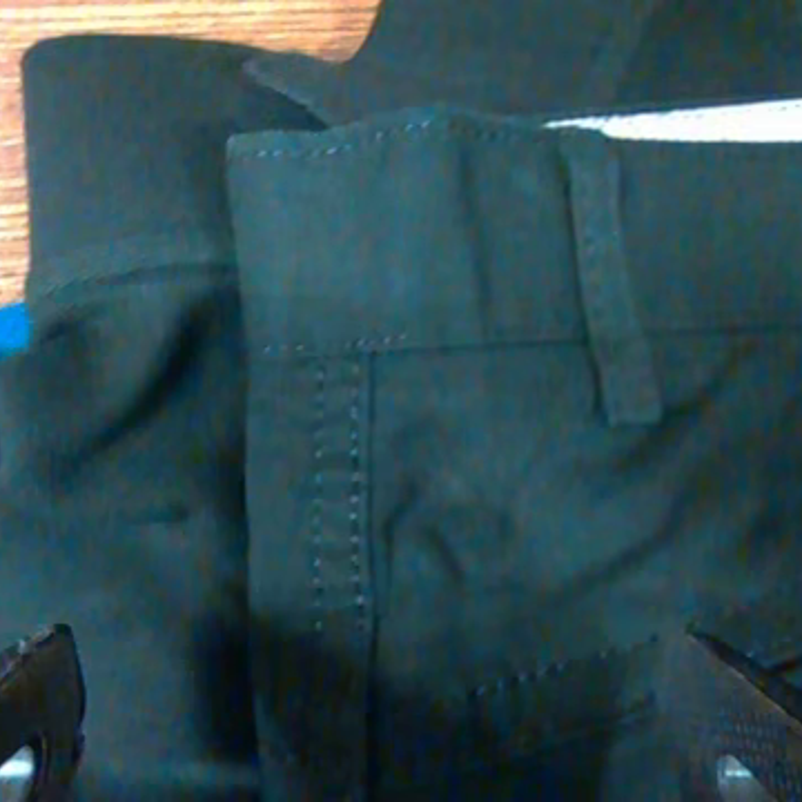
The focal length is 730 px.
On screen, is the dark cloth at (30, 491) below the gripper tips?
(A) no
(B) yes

A

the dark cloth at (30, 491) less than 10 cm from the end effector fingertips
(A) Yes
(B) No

A

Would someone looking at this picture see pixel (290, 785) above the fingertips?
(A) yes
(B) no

B

